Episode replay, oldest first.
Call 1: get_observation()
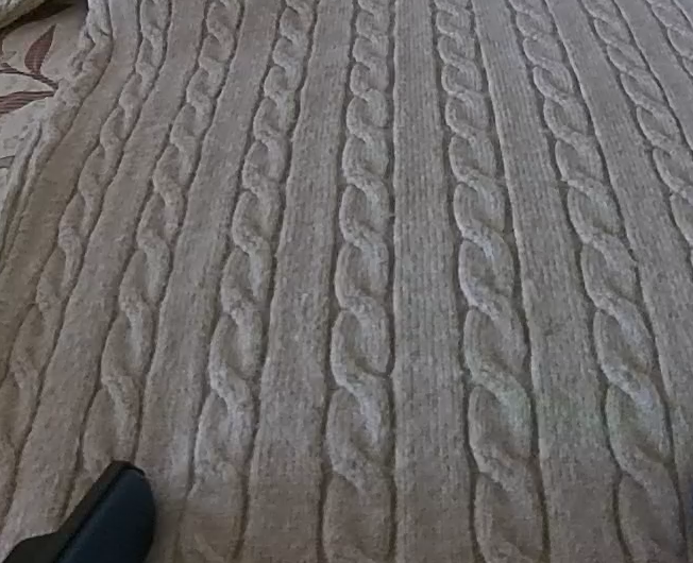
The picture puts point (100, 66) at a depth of 207 millimetres.
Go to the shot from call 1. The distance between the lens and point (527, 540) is 100 millimetres.
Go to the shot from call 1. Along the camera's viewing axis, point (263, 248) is 147 millimetres out.
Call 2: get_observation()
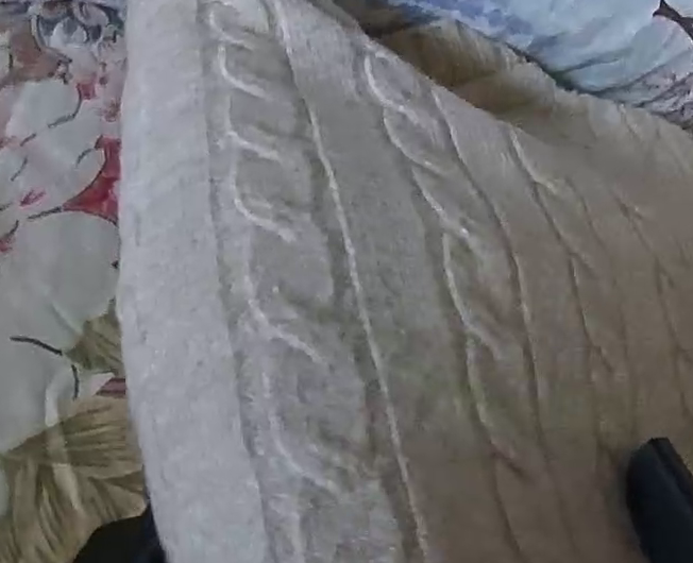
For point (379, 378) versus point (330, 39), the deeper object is point (330, 39).
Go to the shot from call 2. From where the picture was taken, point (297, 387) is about 90 millimetres away.
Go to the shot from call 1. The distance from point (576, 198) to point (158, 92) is 128 millimetres.
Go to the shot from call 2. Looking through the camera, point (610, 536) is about 97 millimetres away.
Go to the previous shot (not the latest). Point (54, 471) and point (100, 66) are 146 millimetres apart.
